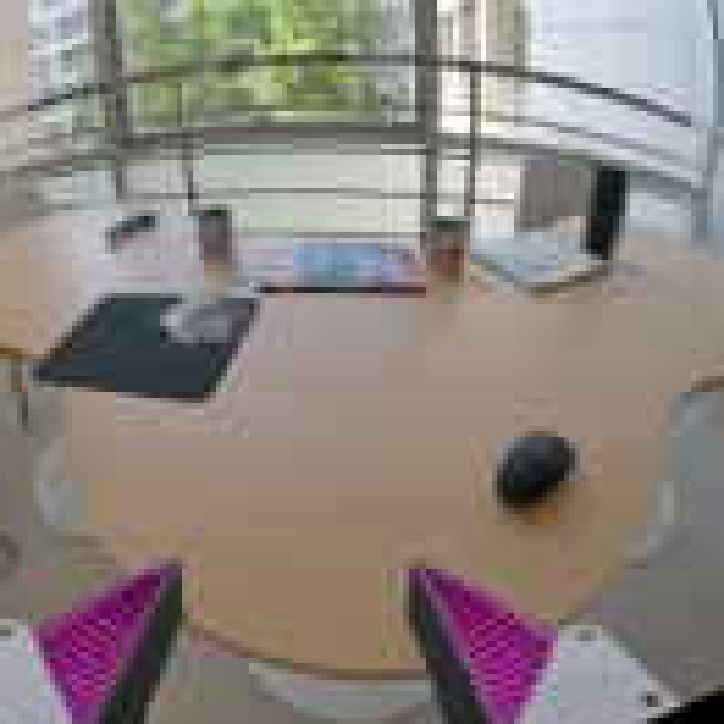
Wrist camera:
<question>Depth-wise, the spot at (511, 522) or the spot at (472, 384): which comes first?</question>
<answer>the spot at (511, 522)</answer>
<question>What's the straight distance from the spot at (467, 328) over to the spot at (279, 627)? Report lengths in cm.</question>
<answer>around 50.1cm</answer>
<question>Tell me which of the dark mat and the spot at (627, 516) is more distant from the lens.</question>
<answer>the dark mat</answer>
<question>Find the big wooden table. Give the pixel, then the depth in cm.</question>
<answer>(312, 467), 48.5cm</answer>
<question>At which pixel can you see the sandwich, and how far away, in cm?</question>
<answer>I can't see the sandwich here.</answer>
